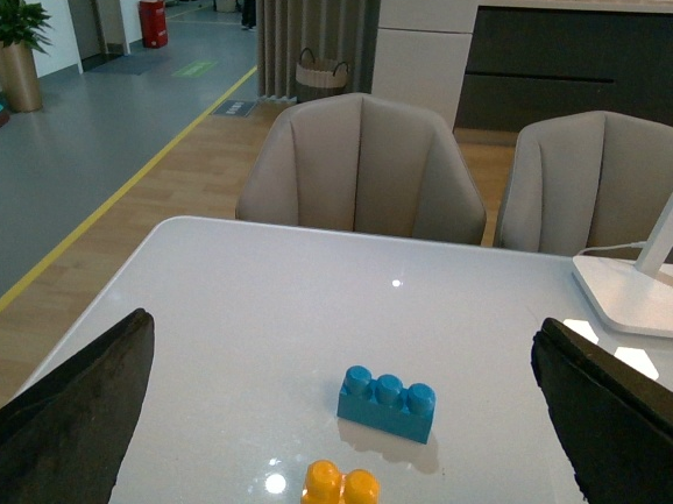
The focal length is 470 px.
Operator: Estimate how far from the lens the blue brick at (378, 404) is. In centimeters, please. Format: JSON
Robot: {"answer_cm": 45.4}
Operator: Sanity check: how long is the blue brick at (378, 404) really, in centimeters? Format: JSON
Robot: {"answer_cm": 9.1}
